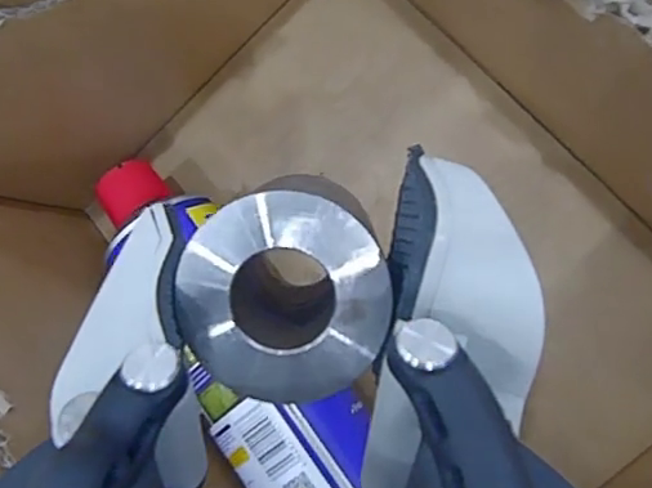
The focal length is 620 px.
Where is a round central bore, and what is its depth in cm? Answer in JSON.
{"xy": [286, 307], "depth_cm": 10.8}
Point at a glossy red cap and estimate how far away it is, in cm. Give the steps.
Location: (126, 189)
Edge pixels: (101, 207), (158, 173)
Size in the image = √((158 - 101)² + (207 - 173)²) = 66 px
True size ≈ 3.3 cm
Distance = focal length × true size / size in the image = 620 × 3.3 / 66 = 31.0 cm
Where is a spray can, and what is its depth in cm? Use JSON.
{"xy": [298, 459], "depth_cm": 25.2}
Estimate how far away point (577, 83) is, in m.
0.218
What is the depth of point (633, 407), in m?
0.280
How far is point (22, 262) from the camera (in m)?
0.280
